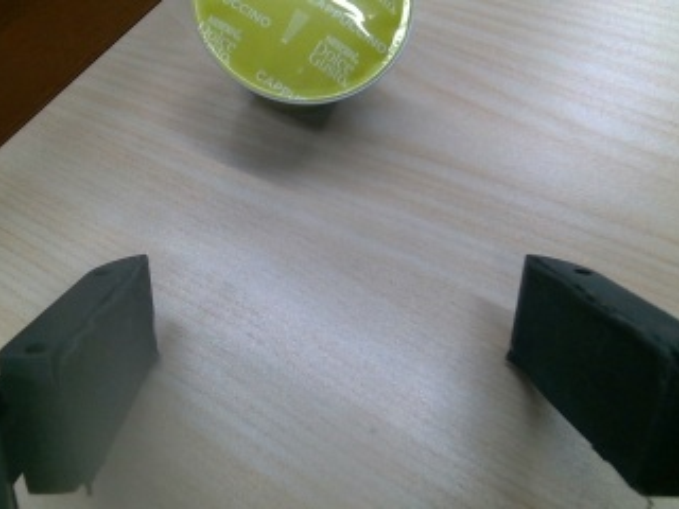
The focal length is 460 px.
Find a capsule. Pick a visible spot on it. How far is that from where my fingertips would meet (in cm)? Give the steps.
Where the fingertips would meet: pixel (328, 289), depth ≈ 11.2 cm
Capsule: pixel (300, 41), depth ≈ 10.5 cm
Ahead = object depth - fingertip depth = 10.5 - 11.2 = -0.7 cm
Right of the fingertips ≈ -0.7 cm
Down from the fingertips ≈ -5.7 cm
Straight-line distance = sqrt(ahead^2 + right^2 + down^2) = sqrt((-0.7)^2 + (-0.7)^2 + (-5.7)^2) = 5.8 cm
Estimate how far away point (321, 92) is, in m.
0.105
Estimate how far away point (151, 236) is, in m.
0.116
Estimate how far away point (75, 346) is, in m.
0.062
